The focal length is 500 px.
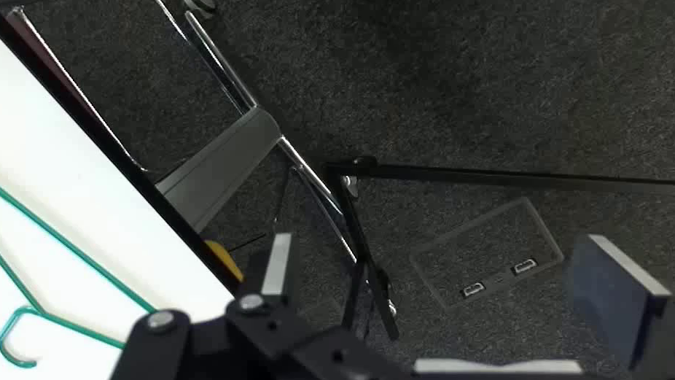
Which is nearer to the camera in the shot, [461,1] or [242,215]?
[461,1]

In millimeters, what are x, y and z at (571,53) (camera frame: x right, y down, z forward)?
(505, -294, 1080)

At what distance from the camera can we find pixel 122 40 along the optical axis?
4.081 feet

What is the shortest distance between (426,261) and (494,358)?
0.372 metres

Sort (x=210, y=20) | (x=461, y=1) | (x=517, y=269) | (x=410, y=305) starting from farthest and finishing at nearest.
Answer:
1. (x=410, y=305)
2. (x=517, y=269)
3. (x=210, y=20)
4. (x=461, y=1)

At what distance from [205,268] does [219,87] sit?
2.648 ft

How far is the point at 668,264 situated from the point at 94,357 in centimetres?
128.0

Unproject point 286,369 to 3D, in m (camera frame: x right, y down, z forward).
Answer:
(-0.010, 0.034, 0.095)

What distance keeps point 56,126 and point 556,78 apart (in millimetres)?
995

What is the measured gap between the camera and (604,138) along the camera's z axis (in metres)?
1.144

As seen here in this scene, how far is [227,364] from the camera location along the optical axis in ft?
0.367

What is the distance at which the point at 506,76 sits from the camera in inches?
44.19

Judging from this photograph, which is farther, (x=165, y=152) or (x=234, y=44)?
(x=165, y=152)

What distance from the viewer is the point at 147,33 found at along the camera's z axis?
1224 millimetres

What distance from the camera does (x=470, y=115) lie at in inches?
46.10

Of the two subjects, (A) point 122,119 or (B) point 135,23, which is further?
(A) point 122,119

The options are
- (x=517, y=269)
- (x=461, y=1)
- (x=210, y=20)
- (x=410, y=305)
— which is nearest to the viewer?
(x=461, y=1)

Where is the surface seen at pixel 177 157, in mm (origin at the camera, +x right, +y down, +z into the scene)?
(-434, -87, 1350)

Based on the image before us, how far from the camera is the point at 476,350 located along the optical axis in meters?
1.443

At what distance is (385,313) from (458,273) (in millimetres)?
239

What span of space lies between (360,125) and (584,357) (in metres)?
0.900

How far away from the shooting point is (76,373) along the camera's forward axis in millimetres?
637

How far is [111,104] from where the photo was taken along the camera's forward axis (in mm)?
1320
